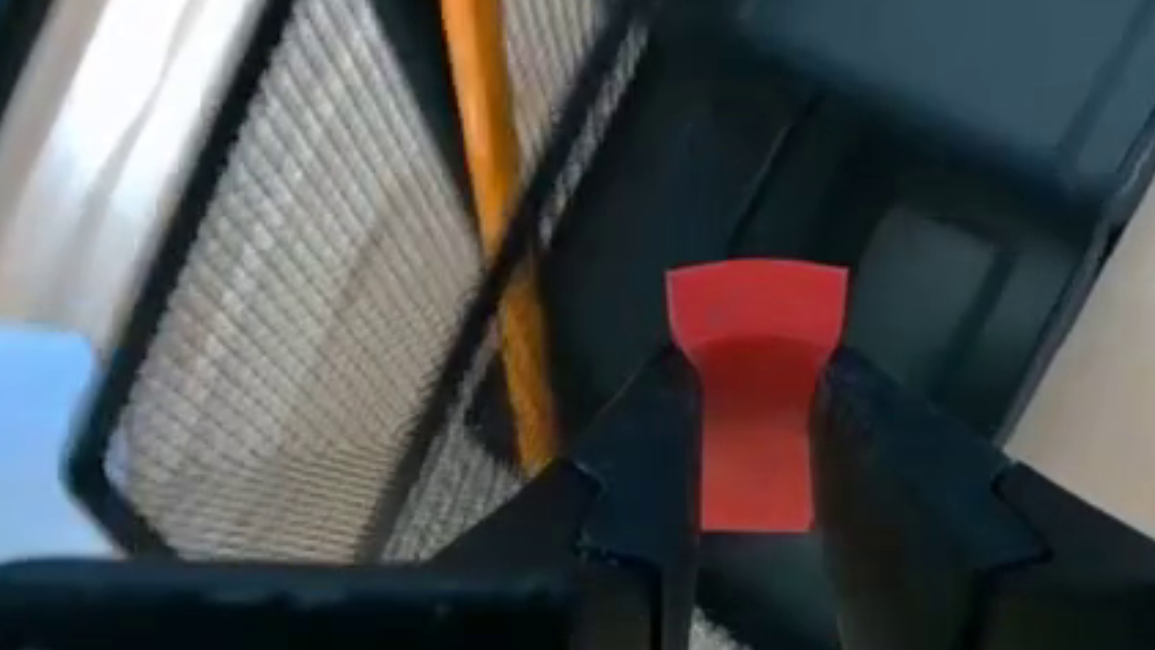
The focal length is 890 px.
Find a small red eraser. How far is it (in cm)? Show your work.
Location: (755, 393)
Endpoints: (757, 259), (757, 533)
Size in pixels = 533 - 259 = 274 px
True size ≈ 3.2 cm
Distance = focal length × true size / size in pixels = 890 × 3.2 / 274 = 10.4 cm
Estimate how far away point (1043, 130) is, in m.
0.164
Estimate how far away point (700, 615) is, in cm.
17.7
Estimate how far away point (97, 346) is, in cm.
27.7
